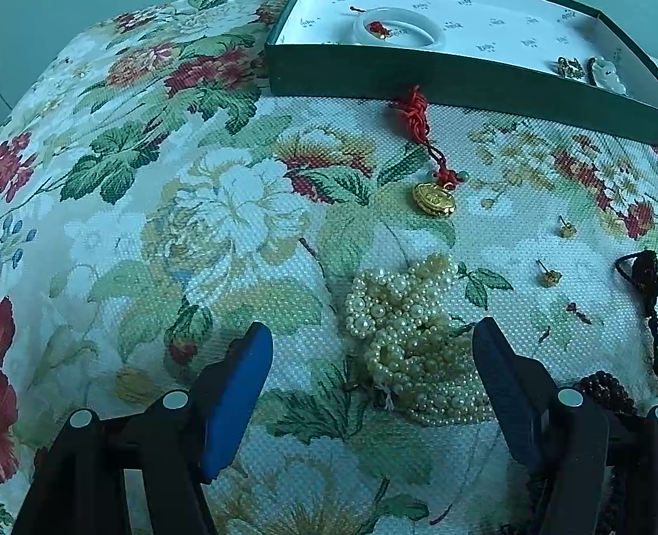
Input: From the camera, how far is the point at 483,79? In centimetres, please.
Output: 16.8
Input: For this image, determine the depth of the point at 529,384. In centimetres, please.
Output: 7.6
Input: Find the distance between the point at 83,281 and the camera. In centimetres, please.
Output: 14.6
